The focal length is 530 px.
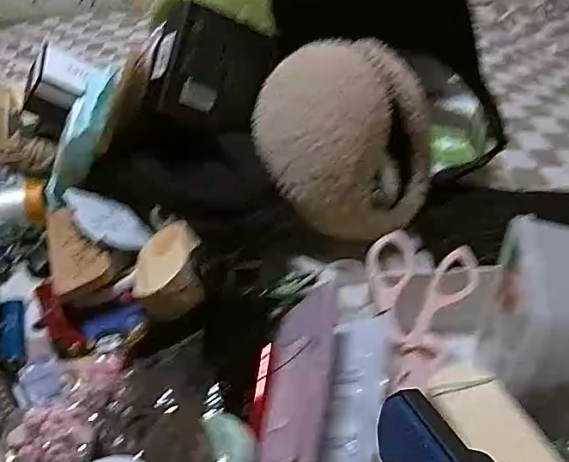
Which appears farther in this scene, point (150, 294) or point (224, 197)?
point (224, 197)

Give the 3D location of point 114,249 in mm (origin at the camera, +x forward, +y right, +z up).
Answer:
(356, -118, -13)

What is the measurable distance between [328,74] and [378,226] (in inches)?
4.59

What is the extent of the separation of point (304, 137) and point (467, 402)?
0.705 ft

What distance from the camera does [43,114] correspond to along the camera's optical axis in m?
0.507

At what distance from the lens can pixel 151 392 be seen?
10.78 inches

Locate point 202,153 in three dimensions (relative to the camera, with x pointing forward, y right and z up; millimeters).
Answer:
(420, -65, 63)

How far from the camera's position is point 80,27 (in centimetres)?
100.2

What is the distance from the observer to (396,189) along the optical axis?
44.3 centimetres

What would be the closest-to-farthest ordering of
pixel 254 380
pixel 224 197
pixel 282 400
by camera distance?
pixel 282 400, pixel 254 380, pixel 224 197

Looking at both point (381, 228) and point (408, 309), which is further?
point (381, 228)

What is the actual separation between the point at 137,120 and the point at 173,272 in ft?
0.545

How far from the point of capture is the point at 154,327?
0.313 m

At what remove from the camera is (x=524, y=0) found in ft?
3.504

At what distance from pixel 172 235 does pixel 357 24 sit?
0.747ft

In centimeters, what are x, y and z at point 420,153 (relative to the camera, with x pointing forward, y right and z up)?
(40.9, 11.0, 6.1)

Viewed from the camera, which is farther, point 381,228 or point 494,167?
point 494,167

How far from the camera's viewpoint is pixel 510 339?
246 millimetres

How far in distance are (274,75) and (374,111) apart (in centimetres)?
8.8

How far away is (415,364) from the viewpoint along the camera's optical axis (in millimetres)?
269

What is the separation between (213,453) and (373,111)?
243mm

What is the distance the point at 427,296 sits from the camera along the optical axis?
31.0 centimetres

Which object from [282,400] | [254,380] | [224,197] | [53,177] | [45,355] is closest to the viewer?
[282,400]
